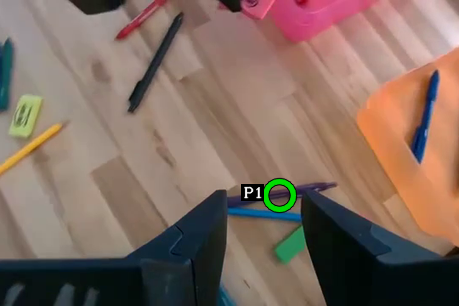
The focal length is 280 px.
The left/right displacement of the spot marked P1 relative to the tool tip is 0.031 m right.
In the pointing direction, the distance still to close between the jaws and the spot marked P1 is 0.184 m.
